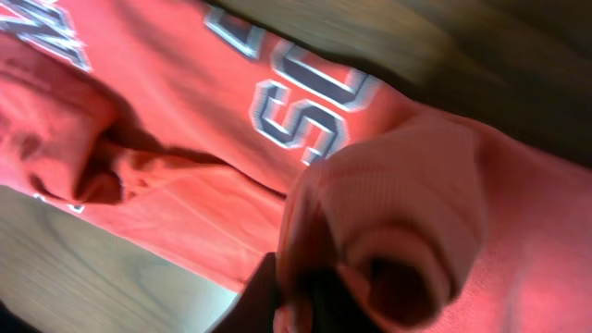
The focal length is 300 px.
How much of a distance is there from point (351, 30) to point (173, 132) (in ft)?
0.37

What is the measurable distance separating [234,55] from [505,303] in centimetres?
18.9

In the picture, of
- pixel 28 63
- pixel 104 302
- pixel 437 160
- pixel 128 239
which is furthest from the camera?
pixel 104 302

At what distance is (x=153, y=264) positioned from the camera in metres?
0.23

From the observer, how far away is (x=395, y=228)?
110 mm

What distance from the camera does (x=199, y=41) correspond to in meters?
0.15

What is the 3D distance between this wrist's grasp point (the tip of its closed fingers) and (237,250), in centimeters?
10.8

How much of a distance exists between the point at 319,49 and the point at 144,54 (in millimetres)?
93

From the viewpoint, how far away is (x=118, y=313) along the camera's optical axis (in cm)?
26.5

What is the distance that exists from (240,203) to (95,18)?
126 millimetres

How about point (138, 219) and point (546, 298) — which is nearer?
point (546, 298)

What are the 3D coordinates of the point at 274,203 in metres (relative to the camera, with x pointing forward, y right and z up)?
(0.169, -0.011, -0.022)

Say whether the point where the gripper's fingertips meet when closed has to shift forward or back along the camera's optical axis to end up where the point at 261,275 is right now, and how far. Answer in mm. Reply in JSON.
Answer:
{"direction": "back", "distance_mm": 19}

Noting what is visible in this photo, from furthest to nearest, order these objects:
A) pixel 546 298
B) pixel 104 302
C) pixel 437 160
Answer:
1. pixel 104 302
2. pixel 546 298
3. pixel 437 160

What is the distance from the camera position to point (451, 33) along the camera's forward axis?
130 millimetres

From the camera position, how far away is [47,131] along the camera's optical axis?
0.17 metres

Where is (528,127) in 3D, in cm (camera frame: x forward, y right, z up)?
(13.2, 10.5, 1.7)

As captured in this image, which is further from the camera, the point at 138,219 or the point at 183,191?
the point at 138,219

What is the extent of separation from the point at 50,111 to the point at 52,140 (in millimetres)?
16

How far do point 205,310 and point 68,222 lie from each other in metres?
0.14

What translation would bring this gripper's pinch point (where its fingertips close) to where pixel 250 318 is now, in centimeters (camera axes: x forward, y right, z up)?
(-3.7, -0.8, 0.5)

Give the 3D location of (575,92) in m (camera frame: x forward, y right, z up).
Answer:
(0.124, 0.117, 0.030)

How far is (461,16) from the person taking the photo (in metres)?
0.13

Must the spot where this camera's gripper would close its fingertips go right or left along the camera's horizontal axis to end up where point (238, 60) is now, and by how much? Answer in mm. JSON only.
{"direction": "left", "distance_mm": 27}

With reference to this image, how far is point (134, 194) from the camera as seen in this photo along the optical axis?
185 mm

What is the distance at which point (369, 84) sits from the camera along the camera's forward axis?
0.14m

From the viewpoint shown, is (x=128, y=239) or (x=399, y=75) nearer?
(x=399, y=75)
